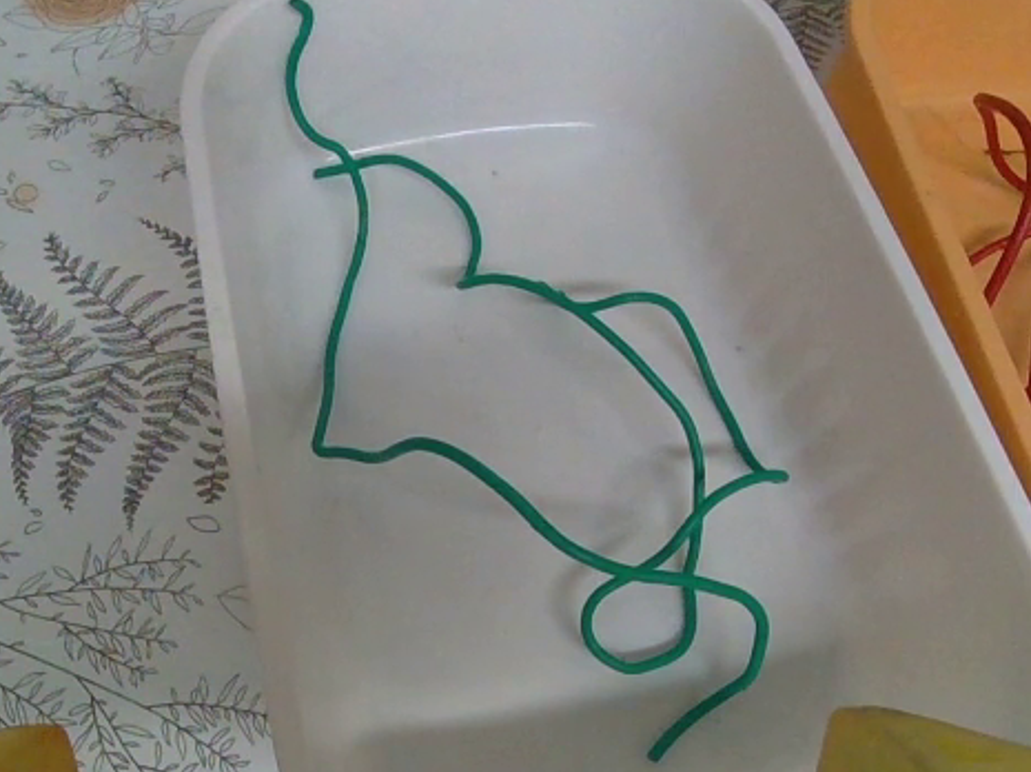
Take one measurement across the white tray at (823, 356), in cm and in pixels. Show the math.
Physical size: about 16.1 cm
Edge pixels: (241, 512), (960, 368)
Size in the image = sqrt((960 - 241)^2 + (512 - 368)^2) = 733 px
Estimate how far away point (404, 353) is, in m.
0.258
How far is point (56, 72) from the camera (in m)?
0.296
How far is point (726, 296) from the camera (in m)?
0.265
